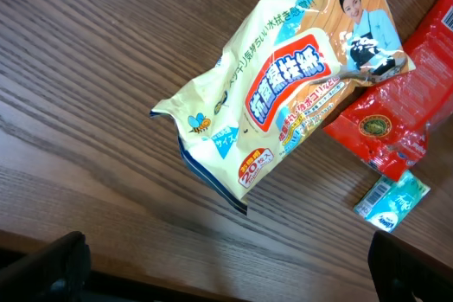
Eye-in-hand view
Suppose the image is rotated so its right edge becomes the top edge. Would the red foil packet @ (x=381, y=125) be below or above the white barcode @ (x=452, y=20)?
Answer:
Below.
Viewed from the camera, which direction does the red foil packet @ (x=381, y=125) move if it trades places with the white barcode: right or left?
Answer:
Right.
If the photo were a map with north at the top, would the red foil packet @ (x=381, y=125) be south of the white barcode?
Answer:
Yes.
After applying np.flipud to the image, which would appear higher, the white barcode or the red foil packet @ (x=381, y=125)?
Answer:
The red foil packet.
